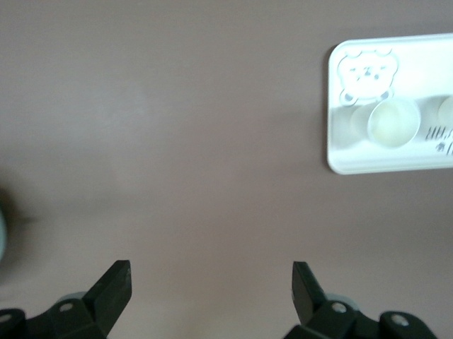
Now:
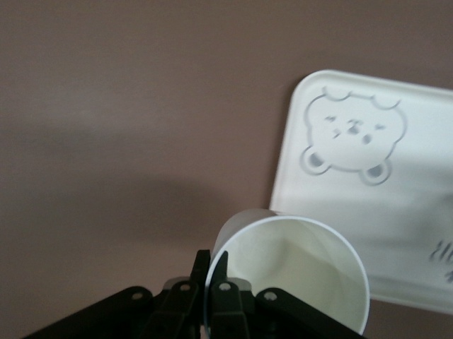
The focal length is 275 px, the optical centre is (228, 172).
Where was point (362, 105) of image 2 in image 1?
[370, 57]
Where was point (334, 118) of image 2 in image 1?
[355, 69]
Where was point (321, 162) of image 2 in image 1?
[352, 97]
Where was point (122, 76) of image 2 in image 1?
[220, 74]
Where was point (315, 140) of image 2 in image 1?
[346, 85]
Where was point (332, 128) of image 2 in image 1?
[354, 75]
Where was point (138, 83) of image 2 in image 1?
[231, 76]
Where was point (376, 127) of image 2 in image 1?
[380, 68]
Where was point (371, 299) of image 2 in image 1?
[396, 171]
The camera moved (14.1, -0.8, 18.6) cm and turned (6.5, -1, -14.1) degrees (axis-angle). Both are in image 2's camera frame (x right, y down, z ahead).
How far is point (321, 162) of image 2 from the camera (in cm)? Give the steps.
Same point in image 1: (352, 97)
Lens distortion: small
With the camera's turn undone = (352, 97) rotated by (-6.5, 1, 14.1) degrees = (366, 161)
Shift in x = 366 - 321 = 45 px
Pixels from centre = 366 - 228 = 138 px
Depth = (focal length * move right - pixels from centre * move ahead) / shift = (275 * 14.1 - 138 * 18.6) / 45 = (3877.5 - 2566.8) / 45 = 1310.7 / 45 = 29.1 cm
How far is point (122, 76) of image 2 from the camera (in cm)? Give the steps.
Same point in image 1: (220, 74)
Lens distortion: small
With the camera's turn undone = (220, 74) rotated by (-6.5, 1, 14.1) degrees = (245, 109)
Shift in x = 245 - 122 = 123 px
Pixels from centre = 245 - 228 = 17 px
Depth = (focal length * move right - pixels from centre * move ahead) / shift = (275 * 14.1 - 17 * 18.6) / 123 = (3877.5 - 316.2) / 123 = 3561.3 / 123 = 29.0 cm
